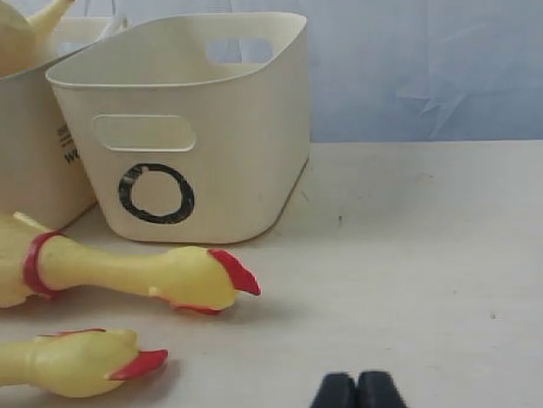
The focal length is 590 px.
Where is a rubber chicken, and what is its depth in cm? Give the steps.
Position in the image: (79, 363)
Endpoints: (72, 332), (72, 397)
Size in pixels = 397 − 332 = 65 px
True size ≈ 3.9 cm
Depth = focal length × true size / size in pixels = 590 × 3.9 / 65 = 35.4 cm
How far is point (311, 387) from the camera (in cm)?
36.5
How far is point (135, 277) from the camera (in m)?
0.411
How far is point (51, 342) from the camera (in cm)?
35.1
